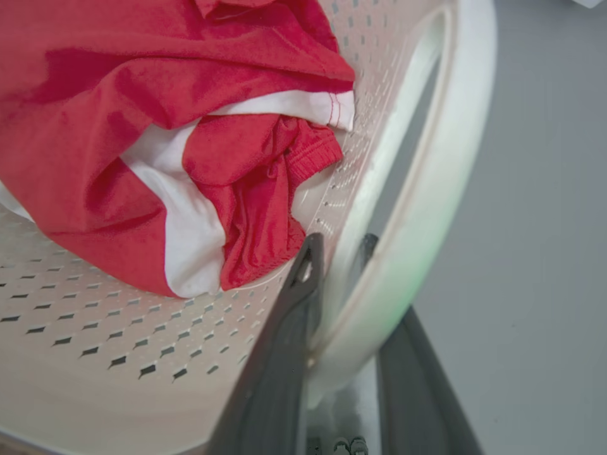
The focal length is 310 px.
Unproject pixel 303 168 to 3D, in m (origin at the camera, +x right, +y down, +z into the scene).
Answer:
(0.000, -0.037, 0.193)

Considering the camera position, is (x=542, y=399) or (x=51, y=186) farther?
(x=542, y=399)

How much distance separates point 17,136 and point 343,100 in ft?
0.57

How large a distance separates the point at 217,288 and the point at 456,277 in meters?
0.38

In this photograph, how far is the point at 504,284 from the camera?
0.45 metres

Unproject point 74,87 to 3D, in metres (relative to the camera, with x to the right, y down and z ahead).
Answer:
(-0.115, -0.071, 0.163)

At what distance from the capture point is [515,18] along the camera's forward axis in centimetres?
43.1

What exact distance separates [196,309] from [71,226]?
3.02 inches

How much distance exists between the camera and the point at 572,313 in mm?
440

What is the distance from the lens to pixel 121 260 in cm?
17.6

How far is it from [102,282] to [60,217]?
4.1cm

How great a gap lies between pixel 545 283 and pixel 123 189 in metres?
0.55

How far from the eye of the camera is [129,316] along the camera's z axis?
17.5 cm

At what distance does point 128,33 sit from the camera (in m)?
0.16

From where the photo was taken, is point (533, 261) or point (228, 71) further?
point (533, 261)

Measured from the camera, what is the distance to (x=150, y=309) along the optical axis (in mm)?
179

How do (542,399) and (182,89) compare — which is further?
(542,399)

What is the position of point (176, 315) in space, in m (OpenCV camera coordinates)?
(-0.070, 0.049, 0.180)

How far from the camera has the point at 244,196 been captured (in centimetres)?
19.5

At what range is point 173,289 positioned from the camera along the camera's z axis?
178 mm

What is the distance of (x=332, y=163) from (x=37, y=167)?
155mm
